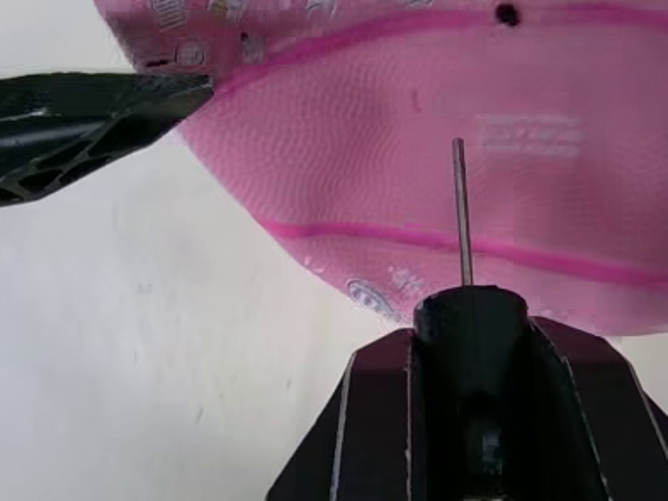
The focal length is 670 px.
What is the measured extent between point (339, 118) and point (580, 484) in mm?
121

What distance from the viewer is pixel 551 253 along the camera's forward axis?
15.3 centimetres

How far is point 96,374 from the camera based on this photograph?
405 millimetres

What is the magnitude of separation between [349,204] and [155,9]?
0.205 feet

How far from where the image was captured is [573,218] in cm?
14.9

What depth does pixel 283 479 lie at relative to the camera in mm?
67

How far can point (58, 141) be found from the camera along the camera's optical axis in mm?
134

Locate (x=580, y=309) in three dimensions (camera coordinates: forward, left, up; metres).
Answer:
(0.149, -0.057, -0.014)

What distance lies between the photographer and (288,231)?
178 millimetres

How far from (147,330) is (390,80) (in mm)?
260

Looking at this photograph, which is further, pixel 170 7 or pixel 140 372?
pixel 140 372

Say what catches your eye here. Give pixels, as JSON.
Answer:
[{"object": "needle", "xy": [461, 216]}]

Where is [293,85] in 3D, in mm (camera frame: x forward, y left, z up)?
(168, 9, 40)

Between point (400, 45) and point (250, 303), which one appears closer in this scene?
point (400, 45)

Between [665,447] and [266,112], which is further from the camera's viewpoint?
[266,112]

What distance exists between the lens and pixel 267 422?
31.3 cm

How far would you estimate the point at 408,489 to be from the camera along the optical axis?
0.062 m

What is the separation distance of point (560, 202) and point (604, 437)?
0.316 ft
